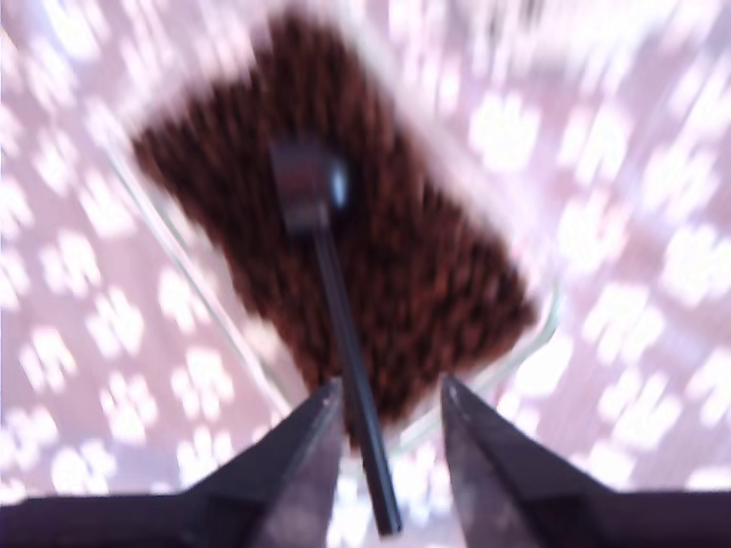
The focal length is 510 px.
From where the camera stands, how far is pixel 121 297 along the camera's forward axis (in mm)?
280

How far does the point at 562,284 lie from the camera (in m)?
0.251

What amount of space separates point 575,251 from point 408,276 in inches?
3.54

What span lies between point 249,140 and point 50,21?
6.50 inches

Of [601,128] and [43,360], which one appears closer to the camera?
[601,128]

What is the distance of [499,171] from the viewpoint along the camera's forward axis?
0.845 ft

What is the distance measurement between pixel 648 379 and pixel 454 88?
0.170 metres

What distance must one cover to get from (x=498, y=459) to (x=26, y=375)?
287mm

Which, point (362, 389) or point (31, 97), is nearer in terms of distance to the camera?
point (362, 389)

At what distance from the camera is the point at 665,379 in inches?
9.51

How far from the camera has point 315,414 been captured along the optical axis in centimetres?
10.8

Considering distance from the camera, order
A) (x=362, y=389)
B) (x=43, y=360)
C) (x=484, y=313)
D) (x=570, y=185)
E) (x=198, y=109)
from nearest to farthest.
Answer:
(x=362, y=389), (x=484, y=313), (x=198, y=109), (x=570, y=185), (x=43, y=360)

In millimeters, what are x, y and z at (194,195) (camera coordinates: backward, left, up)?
(-234, 81, 38)

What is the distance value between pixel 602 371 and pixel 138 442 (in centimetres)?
23.6

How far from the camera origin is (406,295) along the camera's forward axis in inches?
8.62

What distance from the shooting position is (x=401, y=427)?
0.208 metres

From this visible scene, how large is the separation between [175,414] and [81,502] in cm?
22.8

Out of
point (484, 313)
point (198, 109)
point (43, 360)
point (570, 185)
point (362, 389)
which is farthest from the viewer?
point (43, 360)

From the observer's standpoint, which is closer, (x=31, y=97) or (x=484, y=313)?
(x=484, y=313)

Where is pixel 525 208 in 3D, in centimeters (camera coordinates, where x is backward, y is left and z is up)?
(-25.5, -7.5, 3.5)

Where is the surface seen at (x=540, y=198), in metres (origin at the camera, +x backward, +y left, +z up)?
(-0.255, -0.082, 0.040)

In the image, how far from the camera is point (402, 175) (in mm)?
222

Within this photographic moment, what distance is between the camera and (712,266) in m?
0.243
